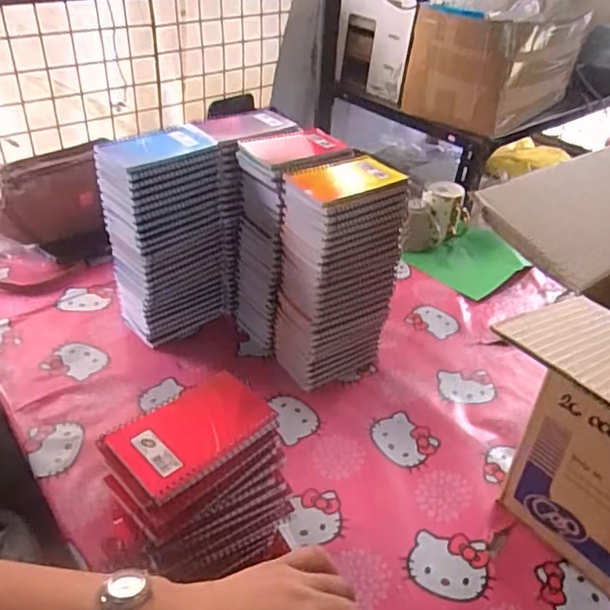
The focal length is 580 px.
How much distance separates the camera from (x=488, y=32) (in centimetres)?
103.8

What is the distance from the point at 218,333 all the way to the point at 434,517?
415 millimetres

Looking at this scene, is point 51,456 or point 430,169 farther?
point 430,169

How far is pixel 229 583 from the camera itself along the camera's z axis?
370 millimetres

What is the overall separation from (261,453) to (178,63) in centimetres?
96.8

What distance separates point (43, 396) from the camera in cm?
75.8

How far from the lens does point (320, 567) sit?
0.390 meters

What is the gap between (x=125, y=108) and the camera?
1.165 metres

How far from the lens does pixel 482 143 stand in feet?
3.741

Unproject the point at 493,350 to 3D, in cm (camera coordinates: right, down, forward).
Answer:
(29.1, 7.0, 88.5)

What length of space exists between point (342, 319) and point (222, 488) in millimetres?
324

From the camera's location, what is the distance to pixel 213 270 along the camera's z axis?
85.6cm

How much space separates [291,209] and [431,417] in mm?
330

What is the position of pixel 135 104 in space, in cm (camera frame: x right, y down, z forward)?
(-34.9, -41.4, 118.6)

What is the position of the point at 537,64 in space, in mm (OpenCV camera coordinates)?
(464, -480, 1140)

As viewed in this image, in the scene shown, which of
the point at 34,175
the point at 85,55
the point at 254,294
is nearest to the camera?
the point at 254,294

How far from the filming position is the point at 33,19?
0.973 m

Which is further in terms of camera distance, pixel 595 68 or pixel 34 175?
pixel 595 68

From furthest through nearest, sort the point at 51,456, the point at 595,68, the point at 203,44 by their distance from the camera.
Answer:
the point at 595,68
the point at 203,44
the point at 51,456

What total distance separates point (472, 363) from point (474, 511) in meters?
0.257

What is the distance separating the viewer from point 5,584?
34.9cm

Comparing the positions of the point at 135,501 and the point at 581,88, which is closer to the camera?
the point at 135,501

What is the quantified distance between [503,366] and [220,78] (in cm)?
88.3
